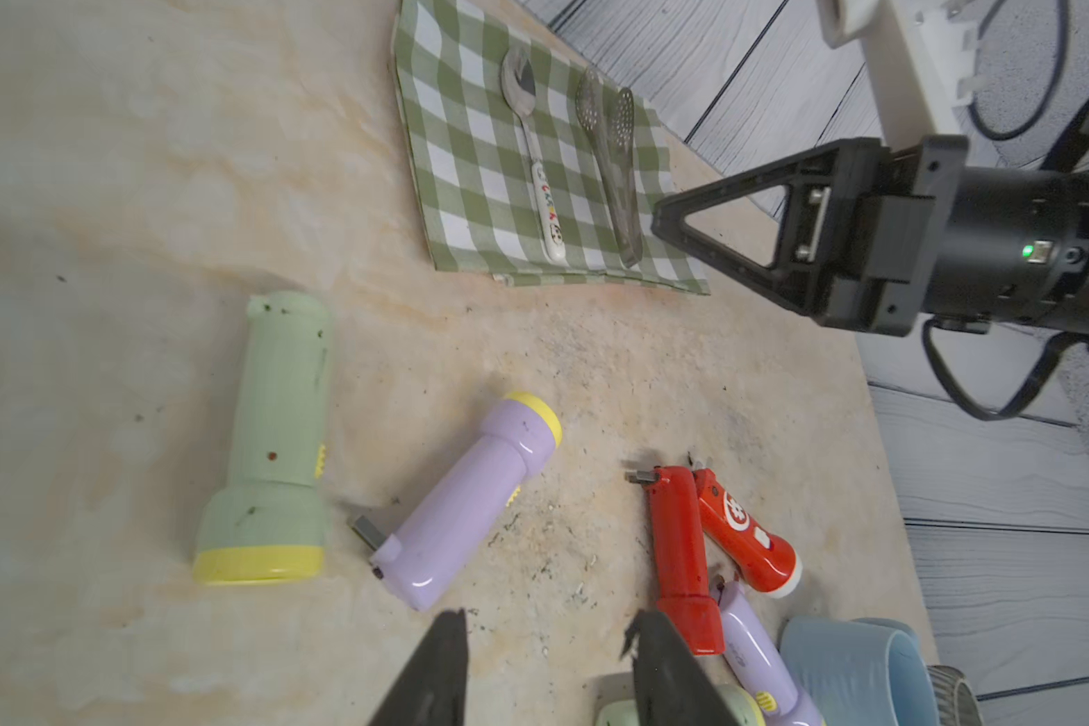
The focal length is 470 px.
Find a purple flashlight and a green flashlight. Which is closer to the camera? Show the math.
Purple flashlight: at (469, 494), depth: about 23.9 cm
Green flashlight: at (267, 438), depth: about 18.9 cm
Comparison: 18.9 < 23.9
Closer: green flashlight
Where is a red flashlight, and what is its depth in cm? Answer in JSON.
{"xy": [678, 552], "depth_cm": 32.8}
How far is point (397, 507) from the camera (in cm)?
24.7
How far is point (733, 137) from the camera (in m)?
0.62
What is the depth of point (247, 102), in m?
0.26
